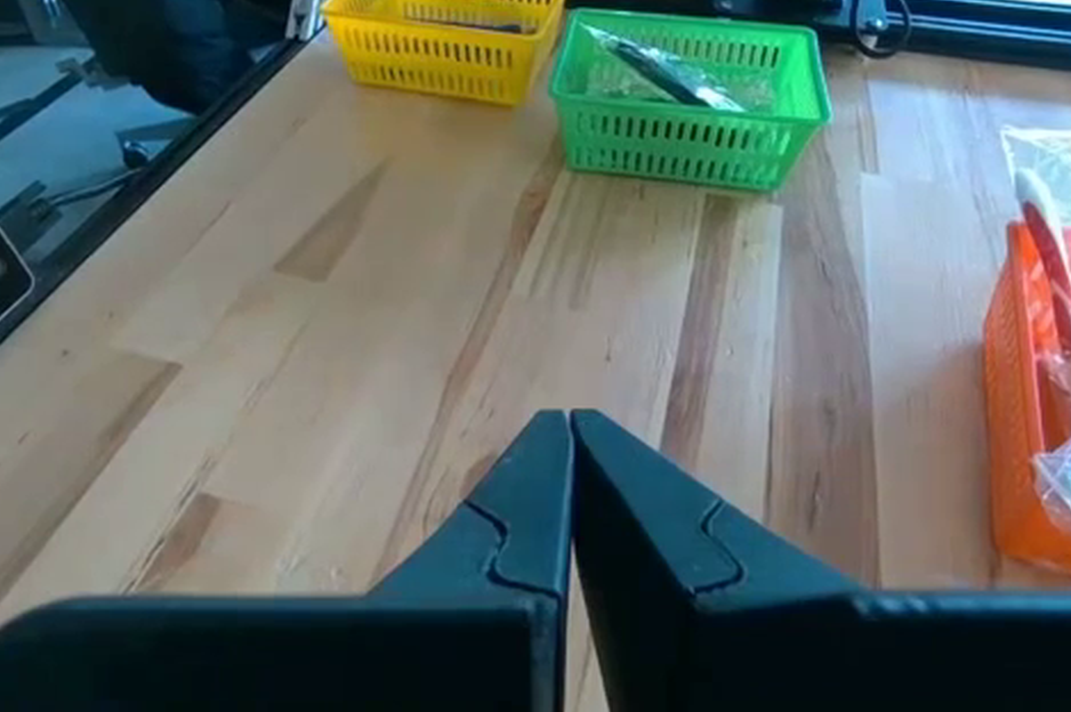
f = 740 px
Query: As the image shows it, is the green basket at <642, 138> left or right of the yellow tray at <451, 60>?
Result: right
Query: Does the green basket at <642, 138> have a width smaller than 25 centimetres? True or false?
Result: true
